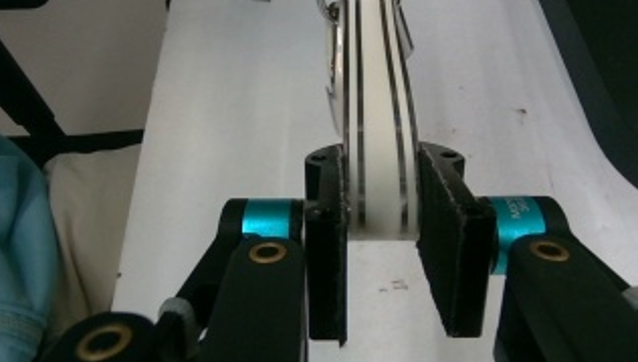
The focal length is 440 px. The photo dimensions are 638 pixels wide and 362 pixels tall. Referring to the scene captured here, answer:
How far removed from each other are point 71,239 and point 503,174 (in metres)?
0.395

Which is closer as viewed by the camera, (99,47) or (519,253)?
(519,253)

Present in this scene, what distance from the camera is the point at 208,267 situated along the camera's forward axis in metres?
0.077

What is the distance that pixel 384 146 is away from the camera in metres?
0.088

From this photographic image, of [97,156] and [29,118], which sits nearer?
[97,156]

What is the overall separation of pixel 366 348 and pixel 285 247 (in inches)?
7.13

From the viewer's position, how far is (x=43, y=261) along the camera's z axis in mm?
403

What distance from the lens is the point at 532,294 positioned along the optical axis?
0.062m

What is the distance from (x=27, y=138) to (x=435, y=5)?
1.816ft

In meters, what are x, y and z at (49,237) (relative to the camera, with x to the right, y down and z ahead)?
(-0.252, 0.053, 0.421)

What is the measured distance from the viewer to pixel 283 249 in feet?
0.234

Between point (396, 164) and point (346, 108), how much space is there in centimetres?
1.7

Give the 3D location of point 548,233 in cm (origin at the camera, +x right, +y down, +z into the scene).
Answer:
(4.0, 0.9, 7.5)

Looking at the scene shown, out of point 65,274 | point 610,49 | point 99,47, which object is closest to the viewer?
point 610,49

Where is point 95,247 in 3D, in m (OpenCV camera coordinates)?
(-0.216, 0.064, 0.434)

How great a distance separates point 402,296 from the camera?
0.797 feet

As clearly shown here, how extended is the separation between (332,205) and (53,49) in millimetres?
1485

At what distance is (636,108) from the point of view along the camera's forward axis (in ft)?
0.929

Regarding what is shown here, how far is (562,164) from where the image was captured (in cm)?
27.1

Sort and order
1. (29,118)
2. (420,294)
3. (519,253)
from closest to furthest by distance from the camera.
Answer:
1. (519,253)
2. (420,294)
3. (29,118)

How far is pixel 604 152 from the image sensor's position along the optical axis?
270mm

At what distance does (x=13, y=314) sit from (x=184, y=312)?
1.192ft

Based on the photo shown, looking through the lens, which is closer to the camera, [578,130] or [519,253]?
[519,253]
